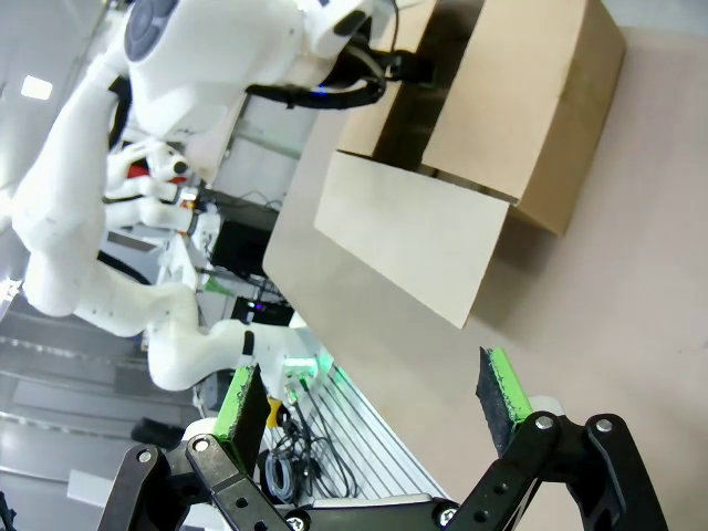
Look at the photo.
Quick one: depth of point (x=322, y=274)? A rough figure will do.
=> 75 centimetres.
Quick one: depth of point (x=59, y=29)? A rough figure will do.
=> 292 centimetres.
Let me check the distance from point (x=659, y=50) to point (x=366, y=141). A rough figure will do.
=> 39 centimetres.
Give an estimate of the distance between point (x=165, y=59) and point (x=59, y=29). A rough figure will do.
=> 479 centimetres.
